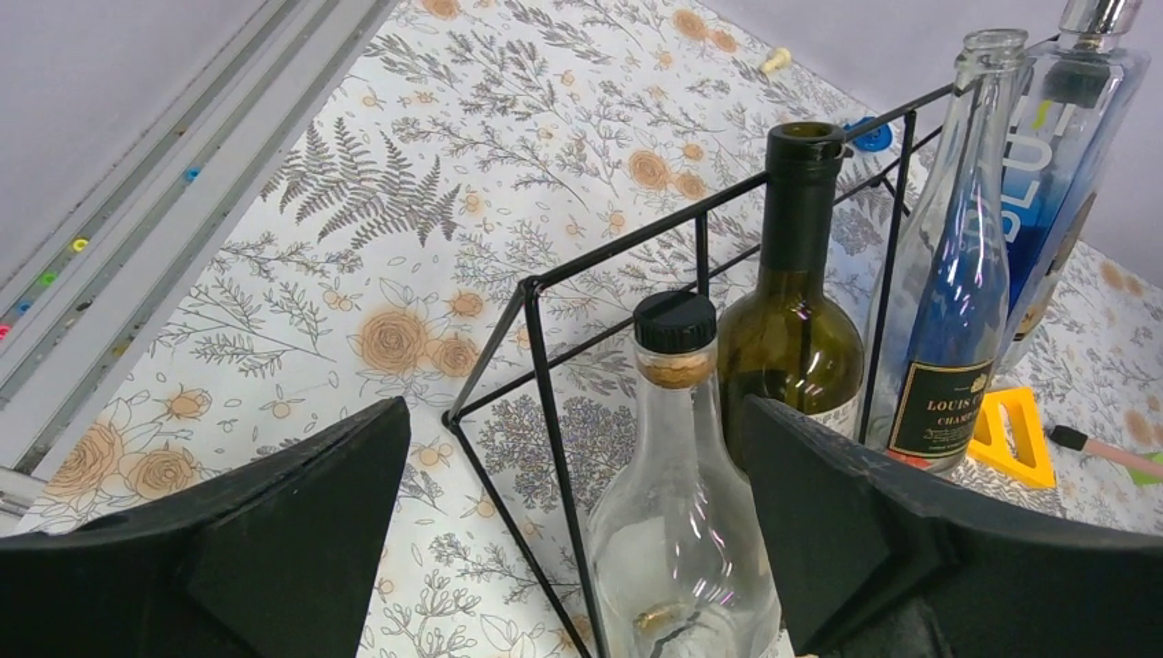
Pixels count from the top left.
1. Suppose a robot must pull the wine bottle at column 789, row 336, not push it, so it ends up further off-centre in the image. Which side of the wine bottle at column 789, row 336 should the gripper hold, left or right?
right
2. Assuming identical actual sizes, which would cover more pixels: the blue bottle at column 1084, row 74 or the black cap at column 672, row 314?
the black cap
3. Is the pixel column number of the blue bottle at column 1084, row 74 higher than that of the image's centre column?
yes
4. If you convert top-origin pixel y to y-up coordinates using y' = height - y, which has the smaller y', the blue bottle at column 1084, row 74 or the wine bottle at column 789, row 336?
the wine bottle
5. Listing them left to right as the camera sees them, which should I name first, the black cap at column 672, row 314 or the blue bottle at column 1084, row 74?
the black cap
